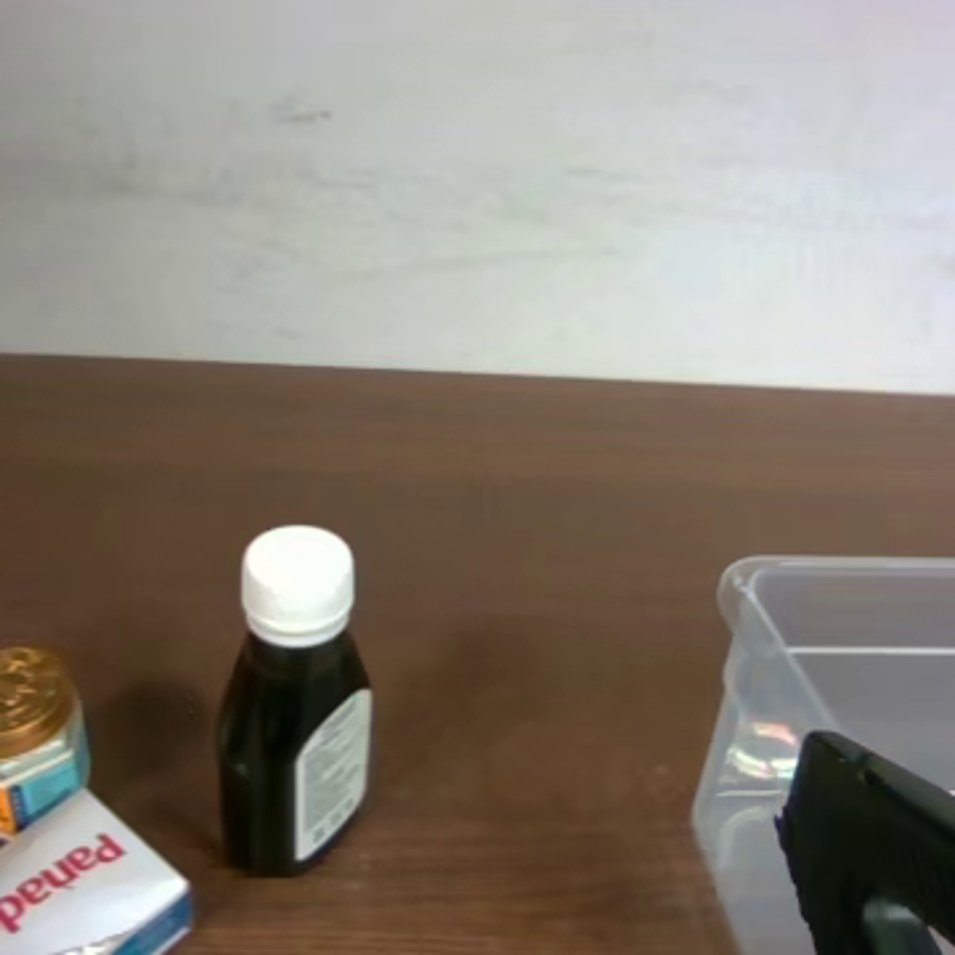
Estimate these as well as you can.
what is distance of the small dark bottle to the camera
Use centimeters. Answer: approximately 23.5cm
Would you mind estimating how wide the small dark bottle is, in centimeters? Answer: approximately 4.3cm
